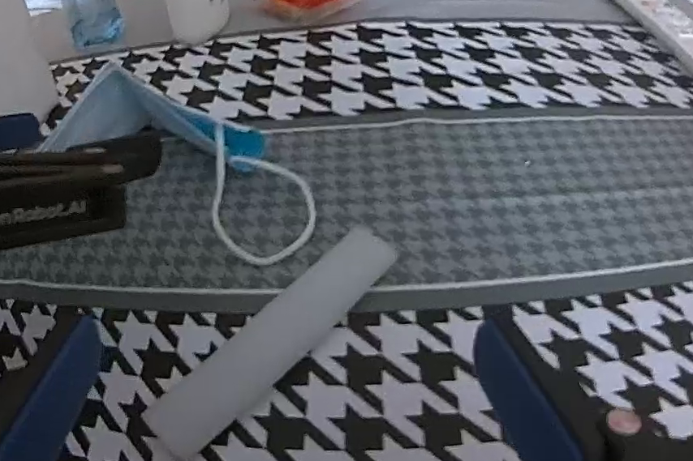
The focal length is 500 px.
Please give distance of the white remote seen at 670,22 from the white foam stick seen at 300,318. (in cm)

I get 34.9 cm.

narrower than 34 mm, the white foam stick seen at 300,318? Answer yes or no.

yes

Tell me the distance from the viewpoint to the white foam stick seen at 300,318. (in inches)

It's about 6.5 in away.

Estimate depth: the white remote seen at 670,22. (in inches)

Looks like 10.9 in.

